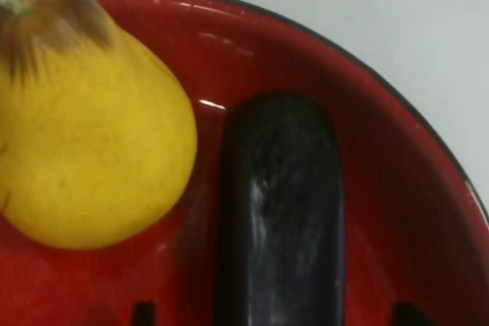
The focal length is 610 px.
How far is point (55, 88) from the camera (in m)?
0.149
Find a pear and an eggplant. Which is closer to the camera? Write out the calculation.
Pear: pixel (77, 128), depth: about 15.4 cm
Eggplant: pixel (281, 240), depth: about 18.2 cm
Compare the depths: 15.4 < 18.2
Answer: pear
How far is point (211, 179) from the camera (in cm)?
21.3
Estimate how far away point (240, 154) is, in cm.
18.9
